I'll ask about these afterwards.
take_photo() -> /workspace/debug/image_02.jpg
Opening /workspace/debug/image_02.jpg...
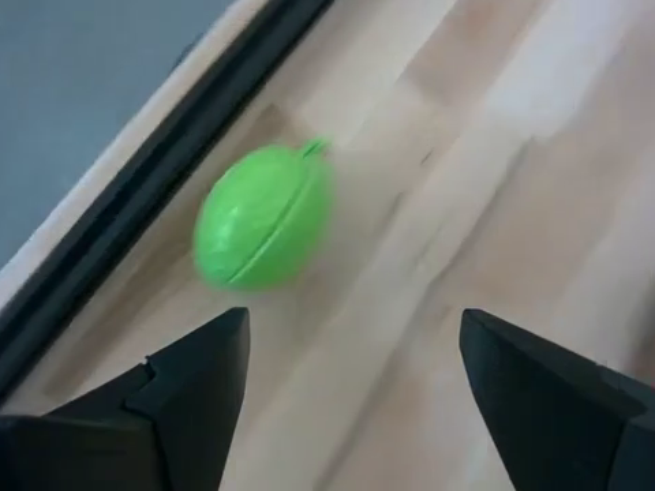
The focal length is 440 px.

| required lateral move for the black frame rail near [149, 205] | left |
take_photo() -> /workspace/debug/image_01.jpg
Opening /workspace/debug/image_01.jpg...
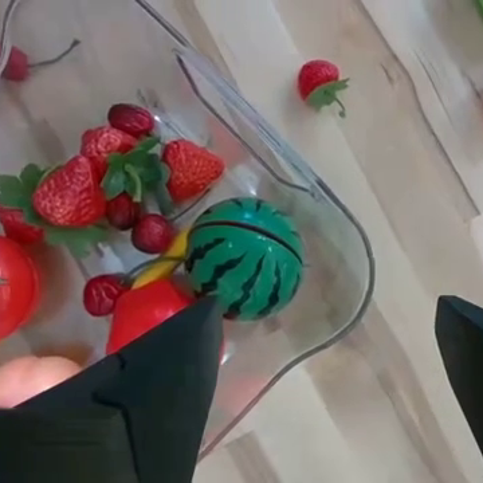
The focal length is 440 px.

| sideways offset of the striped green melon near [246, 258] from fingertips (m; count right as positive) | -0.035 |
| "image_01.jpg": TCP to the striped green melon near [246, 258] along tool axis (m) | 0.091 |
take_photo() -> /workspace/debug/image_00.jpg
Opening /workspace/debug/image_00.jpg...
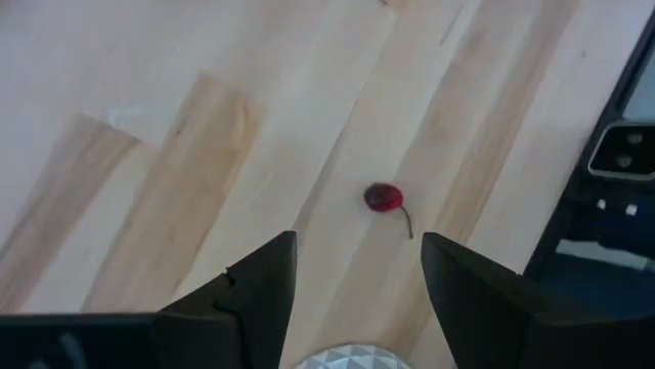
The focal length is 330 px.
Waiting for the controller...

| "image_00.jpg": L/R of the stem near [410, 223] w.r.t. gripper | right |
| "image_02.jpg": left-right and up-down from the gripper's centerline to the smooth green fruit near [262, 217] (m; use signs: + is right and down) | -0.031, -0.008 |
